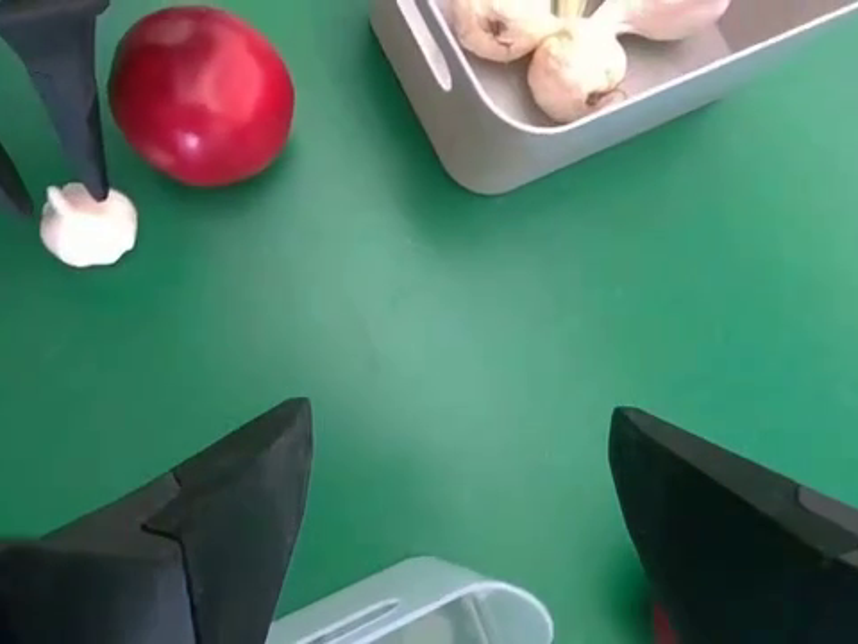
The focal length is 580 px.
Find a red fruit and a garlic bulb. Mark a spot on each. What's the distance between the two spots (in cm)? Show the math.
Red fruit: at (202, 95), depth ≈ 21.2 cm
Garlic bulb: at (86, 224), depth ≈ 22.2 cm
Offset across the image ≈ 6.6 cm
Depth offset = 22.2 - 21.2 = 1.0 cm
Total distance = √(offset across the image² + depth offset²) = √(6.6² + 1.0²) = 6.7 cm
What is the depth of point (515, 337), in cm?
27.7
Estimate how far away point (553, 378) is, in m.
0.28
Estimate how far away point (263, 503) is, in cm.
7.9
